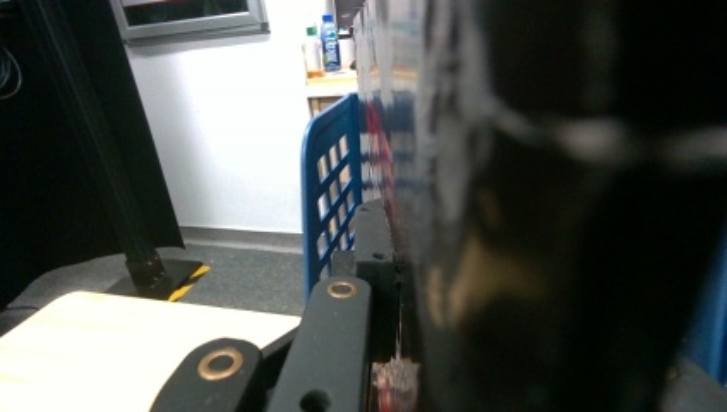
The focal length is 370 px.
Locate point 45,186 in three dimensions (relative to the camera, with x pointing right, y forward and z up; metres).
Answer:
(-1.157, 1.351, 0.072)

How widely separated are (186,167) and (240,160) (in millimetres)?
281

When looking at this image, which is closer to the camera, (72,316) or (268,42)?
(72,316)

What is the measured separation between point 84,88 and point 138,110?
0.545 feet

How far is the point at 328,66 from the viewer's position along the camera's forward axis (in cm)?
144.3

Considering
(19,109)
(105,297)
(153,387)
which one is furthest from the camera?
(19,109)

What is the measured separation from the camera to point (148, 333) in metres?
0.451

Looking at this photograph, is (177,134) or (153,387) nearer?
(153,387)

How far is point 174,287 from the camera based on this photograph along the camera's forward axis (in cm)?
150.3

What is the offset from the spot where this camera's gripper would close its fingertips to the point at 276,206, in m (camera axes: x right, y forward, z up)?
(-0.384, 1.534, 0.003)

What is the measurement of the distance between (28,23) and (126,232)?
73.4 cm

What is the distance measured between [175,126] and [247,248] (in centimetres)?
61.8

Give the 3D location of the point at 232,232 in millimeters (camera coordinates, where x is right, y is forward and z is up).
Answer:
(-614, 1763, -126)

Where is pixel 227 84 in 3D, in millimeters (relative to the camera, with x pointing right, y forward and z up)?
(-518, 1427, 465)

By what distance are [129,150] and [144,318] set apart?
1.109 meters

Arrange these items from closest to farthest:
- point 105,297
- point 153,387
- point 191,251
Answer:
point 153,387
point 105,297
point 191,251

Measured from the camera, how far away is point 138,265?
1.496 metres

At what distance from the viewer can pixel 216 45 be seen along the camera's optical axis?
1.367 metres

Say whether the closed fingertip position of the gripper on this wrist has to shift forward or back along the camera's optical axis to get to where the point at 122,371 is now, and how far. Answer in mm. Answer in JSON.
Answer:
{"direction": "forward", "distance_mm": 288}

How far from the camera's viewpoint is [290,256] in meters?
1.664

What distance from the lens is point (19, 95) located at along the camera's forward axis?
1.229m

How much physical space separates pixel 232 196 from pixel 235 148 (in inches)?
9.41

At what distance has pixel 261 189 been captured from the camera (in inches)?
63.84

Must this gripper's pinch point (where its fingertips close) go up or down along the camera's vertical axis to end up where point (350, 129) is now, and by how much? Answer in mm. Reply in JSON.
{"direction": "up", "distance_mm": 52}

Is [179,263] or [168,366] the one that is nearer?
[168,366]

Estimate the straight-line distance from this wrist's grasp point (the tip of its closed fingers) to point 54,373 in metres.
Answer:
0.488

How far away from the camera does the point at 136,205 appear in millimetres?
1435
